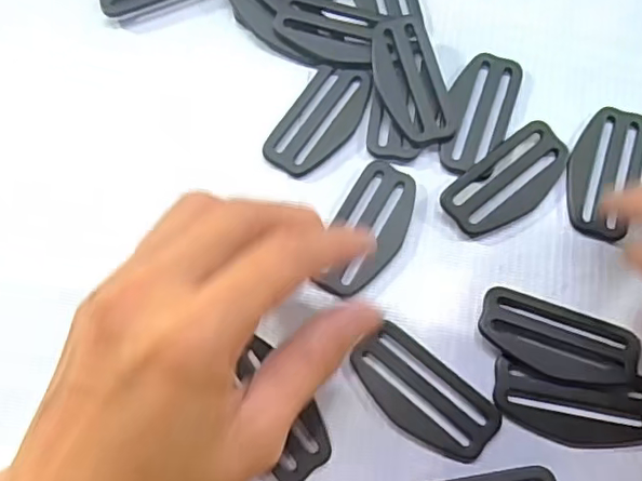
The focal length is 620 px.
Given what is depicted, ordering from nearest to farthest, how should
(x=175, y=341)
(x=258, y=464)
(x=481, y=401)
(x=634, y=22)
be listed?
(x=175, y=341), (x=258, y=464), (x=481, y=401), (x=634, y=22)

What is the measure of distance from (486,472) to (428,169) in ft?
0.401

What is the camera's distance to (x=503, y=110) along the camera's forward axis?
273mm

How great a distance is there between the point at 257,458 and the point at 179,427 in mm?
31

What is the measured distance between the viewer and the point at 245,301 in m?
0.168

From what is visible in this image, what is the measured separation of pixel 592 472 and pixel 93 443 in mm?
172

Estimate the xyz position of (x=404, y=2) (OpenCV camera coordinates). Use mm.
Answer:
(39, -111, 291)

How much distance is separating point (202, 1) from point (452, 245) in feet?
0.533

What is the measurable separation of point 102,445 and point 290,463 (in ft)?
0.276

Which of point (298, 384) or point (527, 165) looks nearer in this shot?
point (298, 384)

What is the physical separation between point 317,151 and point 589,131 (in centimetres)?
11.7

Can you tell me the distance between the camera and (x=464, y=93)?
0.274 m

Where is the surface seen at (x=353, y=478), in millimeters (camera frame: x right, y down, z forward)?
(12, 87, 225)

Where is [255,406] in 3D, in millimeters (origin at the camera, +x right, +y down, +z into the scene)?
(-19, 48, 179)

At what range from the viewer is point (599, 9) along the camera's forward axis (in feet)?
0.946

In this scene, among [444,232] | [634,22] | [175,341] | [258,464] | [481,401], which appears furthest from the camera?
[634,22]

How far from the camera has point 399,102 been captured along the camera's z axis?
0.266 metres

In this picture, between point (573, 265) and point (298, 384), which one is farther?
point (573, 265)

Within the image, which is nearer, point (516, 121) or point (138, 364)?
point (138, 364)

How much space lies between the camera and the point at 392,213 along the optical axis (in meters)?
0.258

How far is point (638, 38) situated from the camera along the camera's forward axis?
0.932 ft

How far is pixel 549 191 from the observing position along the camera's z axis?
26.1 centimetres

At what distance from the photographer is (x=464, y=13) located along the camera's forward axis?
0.291 metres
